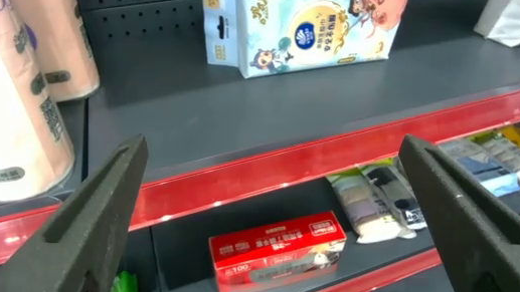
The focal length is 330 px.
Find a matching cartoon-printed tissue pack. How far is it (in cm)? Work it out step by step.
Pixel: (293, 21)
Opposite edges: (205, 28), (401, 14)
Span in the image = √((401 - 205)² + (28 - 14)²) = 196 px
Physical span ≈ 24.4 cm
Depth = focal length × physical span / span in the image = 330 × 24.4 / 196 = 41.1 cm
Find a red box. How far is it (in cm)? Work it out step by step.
Pixel: (273, 255)
Opposite edges: (215, 269), (345, 240)
Span in the image = √((345 - 215)² + (269 - 240)²) = 133 px
Physical span ≈ 23.2 cm
Depth = focal length × physical span / span in the image = 330 × 23.2 / 133 = 57.6 cm
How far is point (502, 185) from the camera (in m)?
0.784
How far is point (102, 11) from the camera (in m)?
0.473
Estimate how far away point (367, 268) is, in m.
0.675
